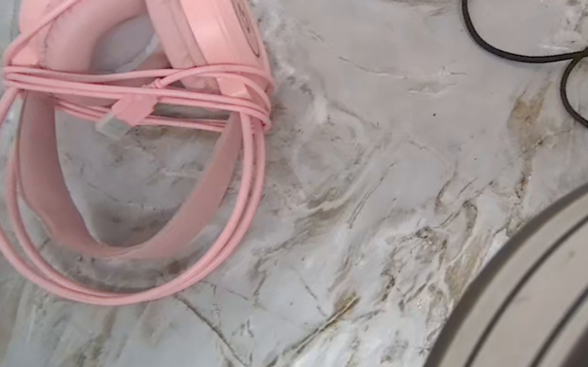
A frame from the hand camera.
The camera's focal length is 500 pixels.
pixel <571, 335> depth (from camera):
5 cm
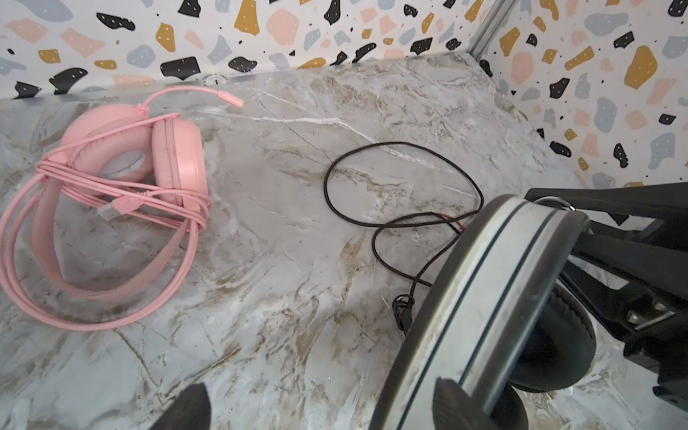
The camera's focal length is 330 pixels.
pixel <453, 408> depth (from camera):
9 cm
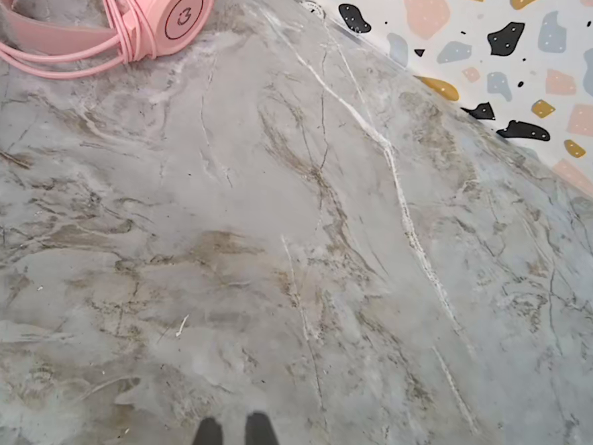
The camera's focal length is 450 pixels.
pixel <502, 332> depth (from camera):
46 cm
